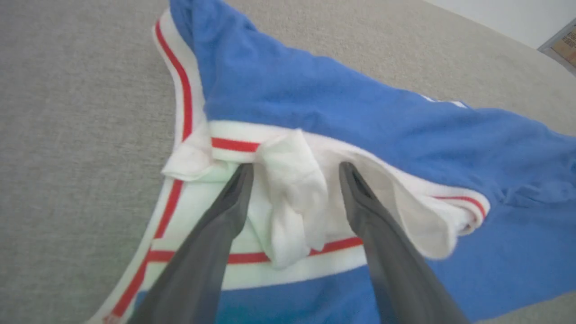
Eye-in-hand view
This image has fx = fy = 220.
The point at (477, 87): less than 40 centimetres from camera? yes
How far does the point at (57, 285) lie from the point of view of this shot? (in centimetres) 8.3 centimetres
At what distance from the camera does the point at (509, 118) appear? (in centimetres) 16.4 centimetres
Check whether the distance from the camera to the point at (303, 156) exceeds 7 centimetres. yes
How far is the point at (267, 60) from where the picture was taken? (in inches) 4.8 inches
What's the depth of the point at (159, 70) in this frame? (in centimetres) 13.1 centimetres
